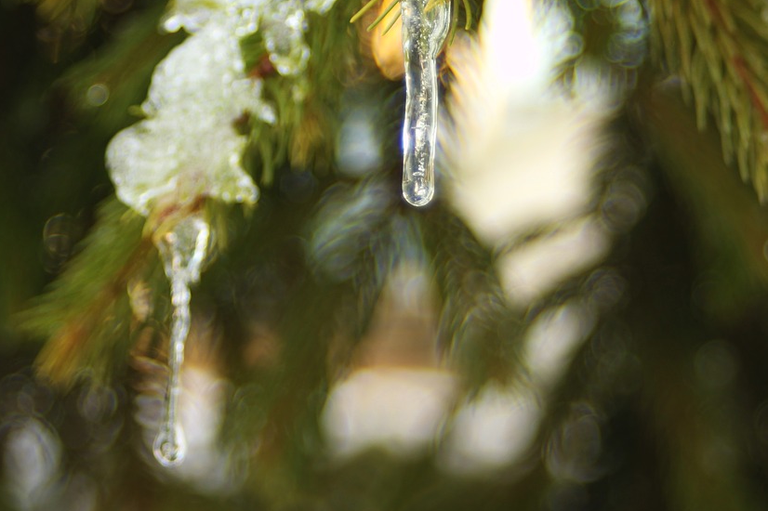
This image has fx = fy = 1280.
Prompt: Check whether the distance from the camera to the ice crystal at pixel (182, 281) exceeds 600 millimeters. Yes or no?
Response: no

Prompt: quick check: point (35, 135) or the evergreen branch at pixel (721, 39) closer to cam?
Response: evergreen branch at pixel (721, 39)

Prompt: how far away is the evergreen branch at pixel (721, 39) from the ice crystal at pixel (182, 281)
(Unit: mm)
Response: 132

